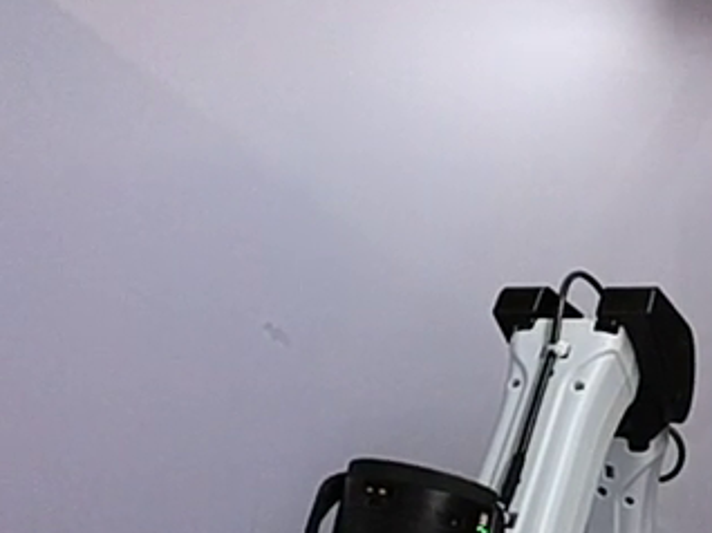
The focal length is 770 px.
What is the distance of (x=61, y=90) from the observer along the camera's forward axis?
2.395ft

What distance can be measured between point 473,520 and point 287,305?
48.4 centimetres

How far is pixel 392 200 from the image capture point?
719 millimetres

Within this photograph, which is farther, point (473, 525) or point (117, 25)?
point (117, 25)

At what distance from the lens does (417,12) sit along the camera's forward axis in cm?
72.4

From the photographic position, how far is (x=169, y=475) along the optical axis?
0.716 m

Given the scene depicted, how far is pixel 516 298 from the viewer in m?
0.420

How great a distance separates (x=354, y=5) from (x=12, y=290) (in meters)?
0.437

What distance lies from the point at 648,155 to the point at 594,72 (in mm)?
98

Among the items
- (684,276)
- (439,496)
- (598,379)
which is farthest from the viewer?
(684,276)

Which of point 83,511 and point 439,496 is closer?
point 439,496

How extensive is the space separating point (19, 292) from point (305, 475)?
13.36 inches

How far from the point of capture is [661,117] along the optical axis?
715 millimetres

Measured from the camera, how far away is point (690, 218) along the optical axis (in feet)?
2.336

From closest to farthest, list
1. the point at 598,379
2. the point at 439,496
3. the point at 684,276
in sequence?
the point at 439,496 → the point at 598,379 → the point at 684,276

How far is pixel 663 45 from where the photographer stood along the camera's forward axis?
2.354 ft

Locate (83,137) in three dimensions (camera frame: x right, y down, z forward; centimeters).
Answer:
(-27.1, -12.9, 72.8)

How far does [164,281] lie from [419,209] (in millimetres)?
251

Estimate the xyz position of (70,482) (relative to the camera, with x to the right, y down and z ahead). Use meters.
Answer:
(-0.292, 0.209, 0.718)

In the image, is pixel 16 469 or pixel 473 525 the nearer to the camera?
pixel 473 525

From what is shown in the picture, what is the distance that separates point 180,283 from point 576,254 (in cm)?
37.9

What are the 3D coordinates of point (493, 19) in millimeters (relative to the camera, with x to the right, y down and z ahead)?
(129, -245, 722)

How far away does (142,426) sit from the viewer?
0.718 m
